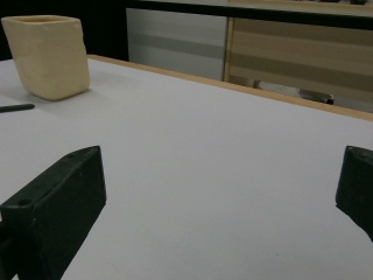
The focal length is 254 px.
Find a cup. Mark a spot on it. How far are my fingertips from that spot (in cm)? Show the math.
Where the fingertips would meet: pixel (217, 154), depth ≈ 11.2 cm
Cup: pixel (48, 55), depth ≈ 34.5 cm
Ahead = object depth - fingertip depth = 34.5 - 11.2 = 23.3 cm
Right of the fingertips ≈ -21.4 cm
Down from the fingertips ≈ -12.2 cm
Straight-line distance = √(ahead² + right² + down²) = √(23.3² + (-21.4)² + (-12.2)²) = 33.9 cm
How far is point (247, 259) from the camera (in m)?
0.17
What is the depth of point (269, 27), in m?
1.35
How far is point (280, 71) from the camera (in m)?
1.44
